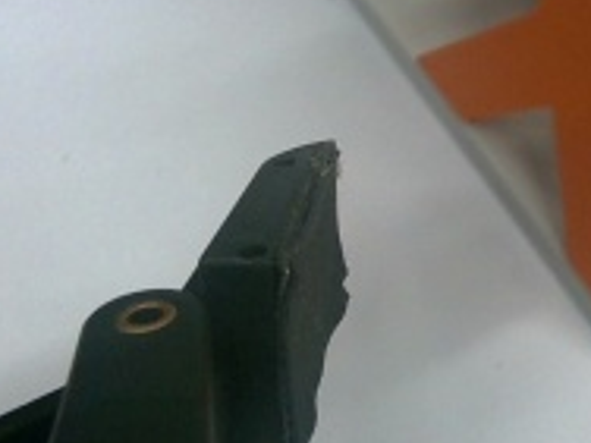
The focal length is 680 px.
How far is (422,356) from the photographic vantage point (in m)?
0.23

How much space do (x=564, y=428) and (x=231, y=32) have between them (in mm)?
213

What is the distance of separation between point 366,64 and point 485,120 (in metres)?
0.06

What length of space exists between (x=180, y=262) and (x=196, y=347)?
7.28 inches

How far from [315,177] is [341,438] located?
5.68 inches

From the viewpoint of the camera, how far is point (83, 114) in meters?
0.29

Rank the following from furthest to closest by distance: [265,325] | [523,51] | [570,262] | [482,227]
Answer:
[482,227]
[570,262]
[523,51]
[265,325]

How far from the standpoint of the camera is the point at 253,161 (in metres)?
0.27

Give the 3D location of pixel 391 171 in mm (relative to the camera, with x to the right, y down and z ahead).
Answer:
(39, -20, 271)

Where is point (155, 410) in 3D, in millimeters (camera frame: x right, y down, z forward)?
(-11, 16, 62)

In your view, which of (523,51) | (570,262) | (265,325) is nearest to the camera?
(265,325)

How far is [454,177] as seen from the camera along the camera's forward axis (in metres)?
0.27

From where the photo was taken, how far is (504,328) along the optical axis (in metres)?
0.23

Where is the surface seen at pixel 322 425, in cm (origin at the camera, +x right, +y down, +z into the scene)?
(0.9, 6.4, 22.1)

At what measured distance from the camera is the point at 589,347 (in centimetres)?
23.1

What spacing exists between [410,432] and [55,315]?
0.398ft

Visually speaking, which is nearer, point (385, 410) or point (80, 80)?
point (385, 410)

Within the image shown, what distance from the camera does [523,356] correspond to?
23.0 centimetres

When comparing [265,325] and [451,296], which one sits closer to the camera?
[265,325]

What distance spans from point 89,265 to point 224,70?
10.0 centimetres

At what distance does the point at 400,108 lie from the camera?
0.943 ft

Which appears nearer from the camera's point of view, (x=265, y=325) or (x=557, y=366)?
(x=265, y=325)

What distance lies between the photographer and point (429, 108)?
0.942 ft
